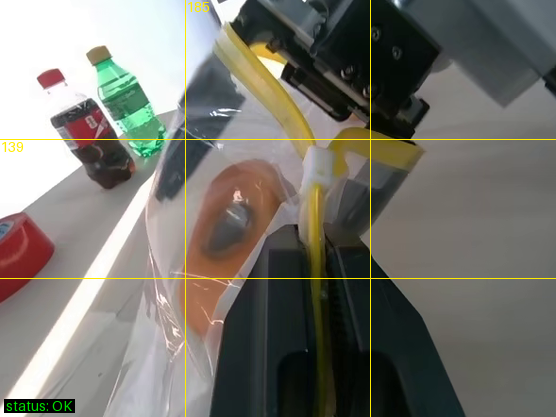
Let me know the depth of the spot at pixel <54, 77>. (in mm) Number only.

439

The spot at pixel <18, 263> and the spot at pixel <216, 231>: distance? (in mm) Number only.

328

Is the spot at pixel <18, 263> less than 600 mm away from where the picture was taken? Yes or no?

Yes.

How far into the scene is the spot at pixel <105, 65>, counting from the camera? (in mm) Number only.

495

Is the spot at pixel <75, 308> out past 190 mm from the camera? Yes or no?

Yes.

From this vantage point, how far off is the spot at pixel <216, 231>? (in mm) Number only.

137

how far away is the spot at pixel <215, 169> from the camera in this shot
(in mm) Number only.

137

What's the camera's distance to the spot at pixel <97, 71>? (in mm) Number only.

500

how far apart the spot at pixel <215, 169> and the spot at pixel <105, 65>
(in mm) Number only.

455

